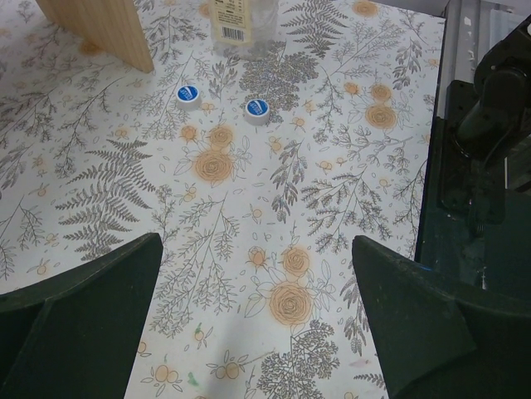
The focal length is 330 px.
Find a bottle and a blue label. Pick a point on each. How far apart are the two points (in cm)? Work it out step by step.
Bottle: at (244, 24), depth ≈ 40.8 cm
Blue label: at (257, 107), depth ≈ 39.1 cm
Difference across the image ≈ 11.2 cm
Depth difference = 40.8 - 39.1 = 1.7 cm
Total distance = √(difference across the image² + depth difference²) = √(11.2² + 1.7²) = 11.3 cm
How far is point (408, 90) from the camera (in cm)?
43.2
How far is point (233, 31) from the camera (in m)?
0.42
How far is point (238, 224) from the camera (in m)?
0.34
